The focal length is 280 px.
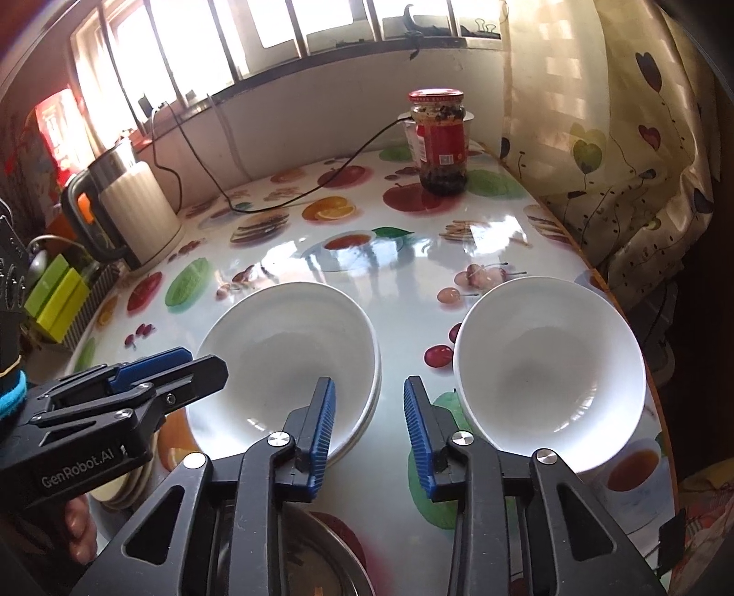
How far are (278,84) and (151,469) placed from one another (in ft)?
1.984

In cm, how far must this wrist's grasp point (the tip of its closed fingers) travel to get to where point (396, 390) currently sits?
6.1

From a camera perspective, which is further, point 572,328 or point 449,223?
point 449,223

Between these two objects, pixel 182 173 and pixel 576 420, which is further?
pixel 182 173

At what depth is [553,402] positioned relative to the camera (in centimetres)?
13.7

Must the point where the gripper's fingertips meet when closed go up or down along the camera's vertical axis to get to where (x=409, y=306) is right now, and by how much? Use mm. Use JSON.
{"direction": "up", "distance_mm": 40}

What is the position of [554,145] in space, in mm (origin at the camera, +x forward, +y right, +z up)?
(301, 285, 252)

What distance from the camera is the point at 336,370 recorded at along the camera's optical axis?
15.4 centimetres

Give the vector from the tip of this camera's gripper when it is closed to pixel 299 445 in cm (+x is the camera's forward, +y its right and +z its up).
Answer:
(-5.3, -2.1, -0.4)

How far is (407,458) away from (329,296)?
10.8cm

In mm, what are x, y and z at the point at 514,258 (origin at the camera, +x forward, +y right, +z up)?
(238, 139, 50)

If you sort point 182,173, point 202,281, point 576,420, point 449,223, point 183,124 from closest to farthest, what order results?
point 576,420, point 449,223, point 202,281, point 183,124, point 182,173

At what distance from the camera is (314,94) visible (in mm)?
403

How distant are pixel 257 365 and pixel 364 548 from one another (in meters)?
0.130

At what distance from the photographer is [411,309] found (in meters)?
0.226

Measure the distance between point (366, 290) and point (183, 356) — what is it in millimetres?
160

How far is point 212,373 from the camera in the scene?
126 millimetres

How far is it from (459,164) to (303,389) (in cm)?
30.7

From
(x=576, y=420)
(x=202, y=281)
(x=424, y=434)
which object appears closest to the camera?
(x=424, y=434)

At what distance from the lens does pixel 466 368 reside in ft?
0.419

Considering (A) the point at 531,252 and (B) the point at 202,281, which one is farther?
(B) the point at 202,281

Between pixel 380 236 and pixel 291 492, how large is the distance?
269 millimetres

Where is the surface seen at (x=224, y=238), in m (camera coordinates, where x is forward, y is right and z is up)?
(0.381, -0.217, 0.112)

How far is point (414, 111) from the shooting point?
10.52 inches

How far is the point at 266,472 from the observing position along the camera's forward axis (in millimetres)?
62

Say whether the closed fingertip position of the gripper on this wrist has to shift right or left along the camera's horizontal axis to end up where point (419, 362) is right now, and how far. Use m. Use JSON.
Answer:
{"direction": "right", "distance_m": 0.036}

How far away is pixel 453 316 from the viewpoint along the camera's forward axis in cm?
21.3
